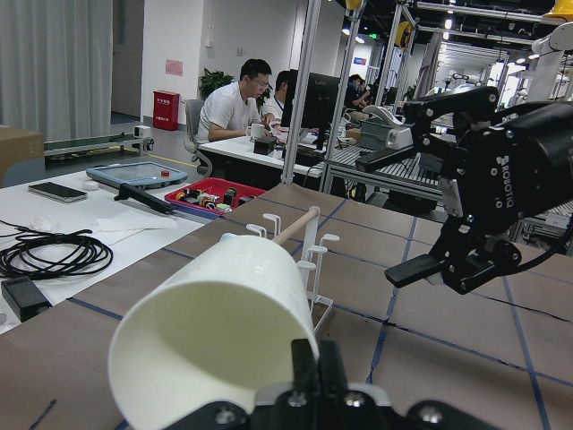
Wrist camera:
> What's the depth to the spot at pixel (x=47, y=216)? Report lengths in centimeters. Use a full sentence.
The spot at pixel (x=47, y=216) is at a depth of 110.4 centimeters.
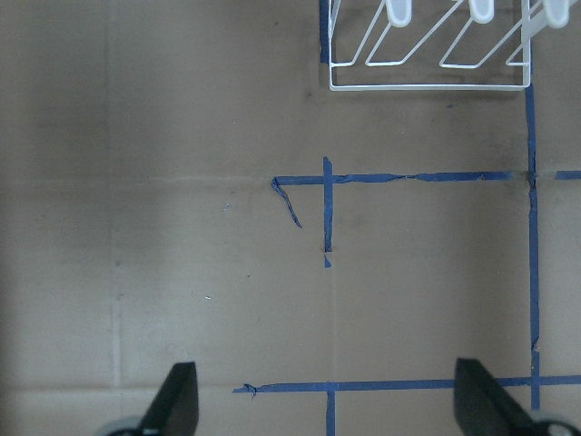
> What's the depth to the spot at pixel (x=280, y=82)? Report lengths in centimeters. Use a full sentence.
The spot at pixel (x=280, y=82) is at a depth of 48.9 centimeters.
